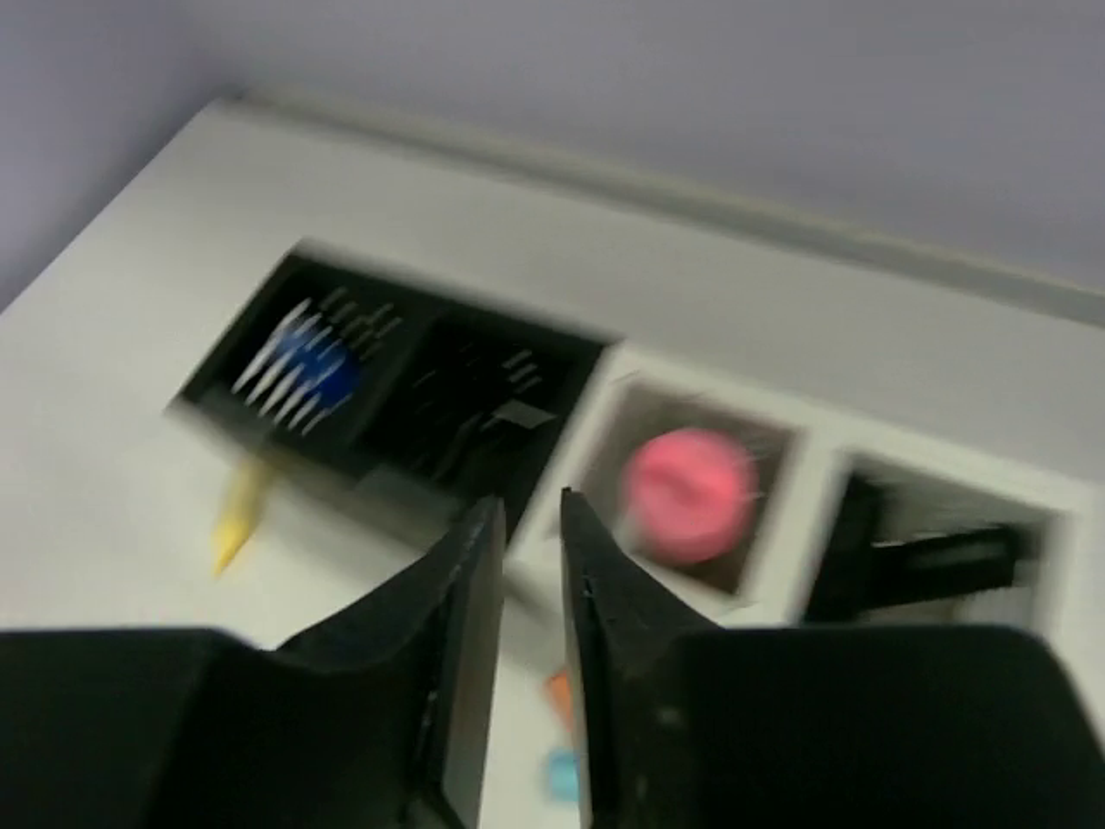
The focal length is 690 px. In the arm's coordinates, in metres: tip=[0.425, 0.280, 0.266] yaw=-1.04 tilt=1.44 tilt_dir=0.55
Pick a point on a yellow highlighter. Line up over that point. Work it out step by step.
Yellow highlighter: pixel (251, 482)
Spot straight below the gripper: (624, 702)
Offset right in the picture ~ -0.230 m
Offset up in the picture ~ 0.138 m
Picture right, in the arm's axes = (cos(yaw), sin(yaw)) = (cos(-1.04), sin(-1.04)) = (0.506, -0.862)
Picture up, in the arm's axes = (-sin(yaw), cos(yaw)) = (0.862, 0.506)
Move = offset right * picture right + offset up * picture up = -0.230 * (0.506, -0.862) + 0.138 * (0.862, 0.506) = (0.003, 0.268) m
Goal = tip + move = (0.425, 0.280) + (0.003, 0.268) = (0.428, 0.548) m
Length of the move = sqrt(0.003**2 + 0.268**2) = 0.268 m
Lined up already (within 0.02 m)? 0.268 >= 0.02, so no
